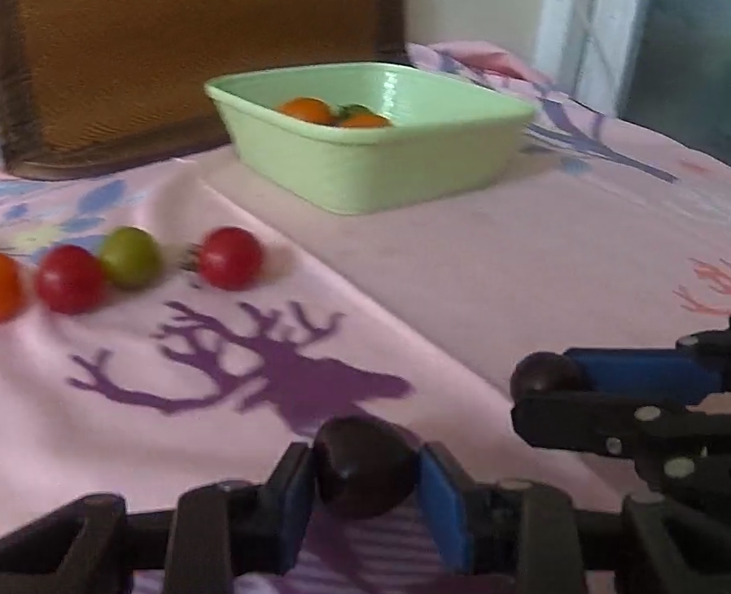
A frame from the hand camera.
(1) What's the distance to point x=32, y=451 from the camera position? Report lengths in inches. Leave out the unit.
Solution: 6.6
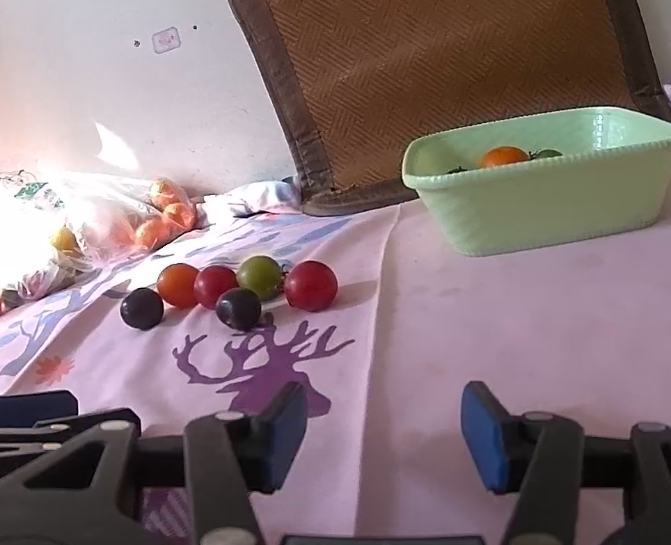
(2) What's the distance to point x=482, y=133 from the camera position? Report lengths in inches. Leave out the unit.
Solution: 15.4
